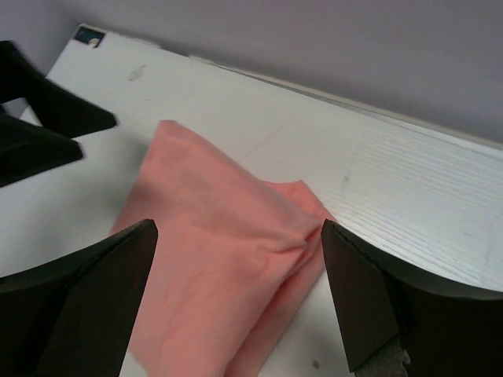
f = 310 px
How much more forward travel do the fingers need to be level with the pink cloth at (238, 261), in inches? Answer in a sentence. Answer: In the pointing direction, the distance still to close between the jaws and the pink cloth at (238, 261) is 1.7 in.
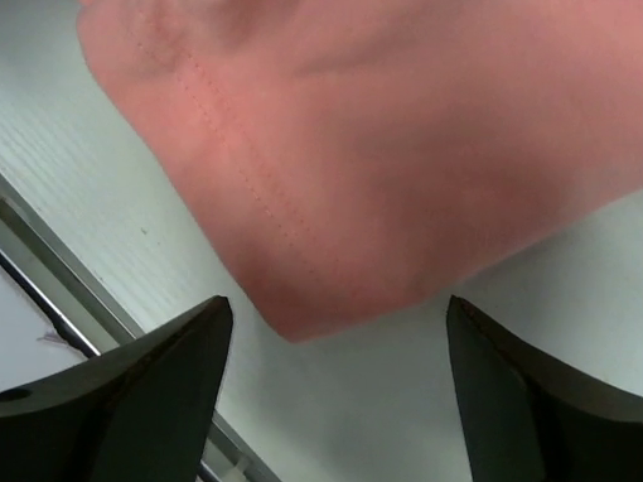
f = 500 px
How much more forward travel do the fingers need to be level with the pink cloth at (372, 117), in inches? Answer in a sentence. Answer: In the pointing direction, the distance still to close between the jaws and the pink cloth at (372, 117) is 1.2 in.
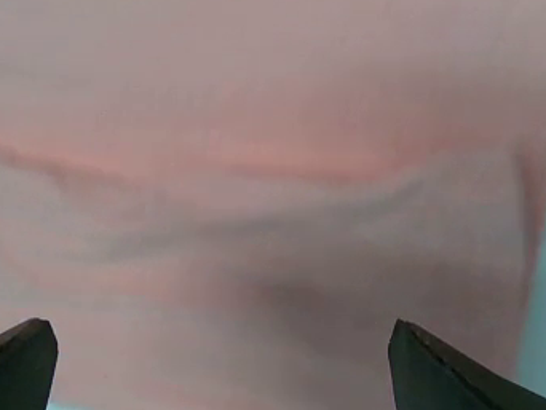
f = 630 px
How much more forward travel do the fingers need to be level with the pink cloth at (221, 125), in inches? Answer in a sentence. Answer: In the pointing direction, the distance still to close between the jaws and the pink cloth at (221, 125) is 4.1 in.
